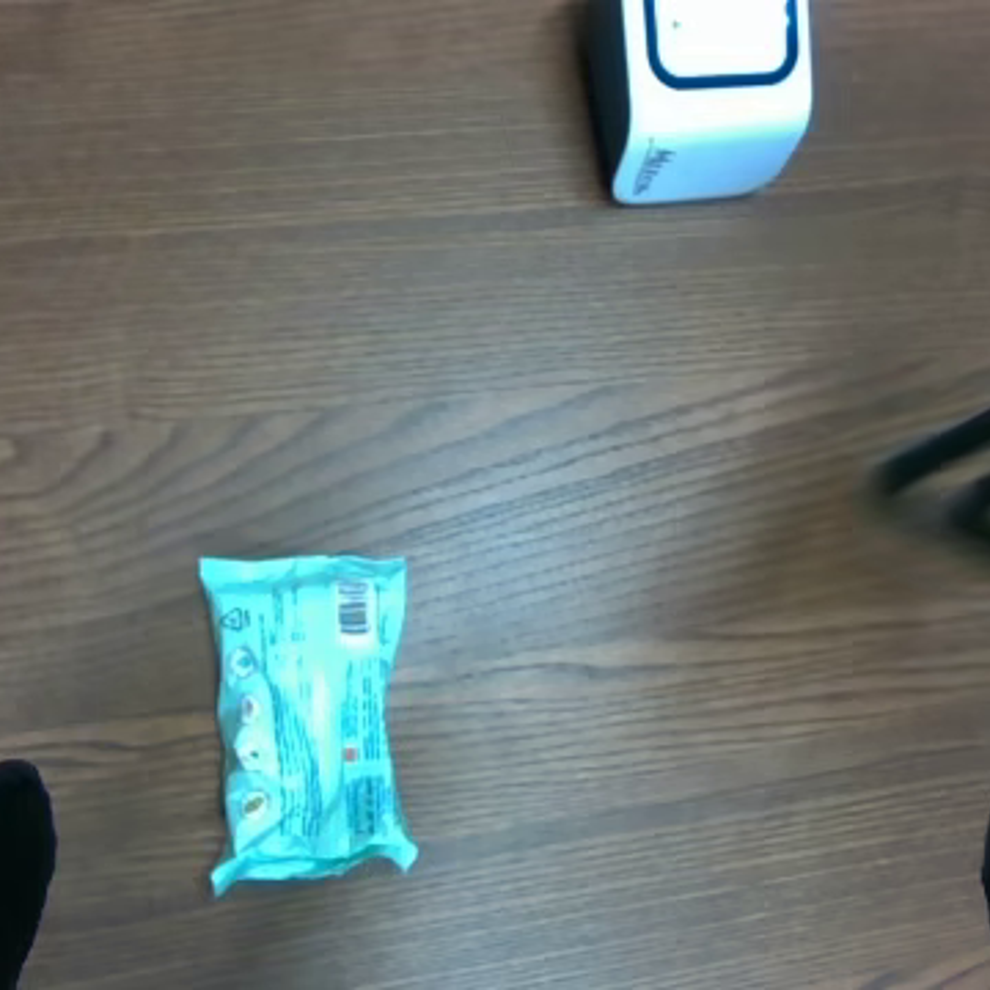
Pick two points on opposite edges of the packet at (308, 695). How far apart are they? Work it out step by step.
Real size ≈ 12.7 cm
Endpoints: (303, 558), (315, 874)
Size in pixels = √((315 − 303)² + (874 − 558)²) = 316 px
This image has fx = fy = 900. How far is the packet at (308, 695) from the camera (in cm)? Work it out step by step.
Distance from the camera = focal length × real size / size in pixels = 900 × 12.7 / 316 = 36.2 cm
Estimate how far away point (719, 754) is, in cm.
40.5
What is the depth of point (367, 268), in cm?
41.8
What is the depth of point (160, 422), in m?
0.388
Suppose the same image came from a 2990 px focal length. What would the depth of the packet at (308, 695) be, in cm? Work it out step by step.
Distance from the camera = focal length × real size / size in pixels = 2990 × 12.7 / 316 = 120.2 cm
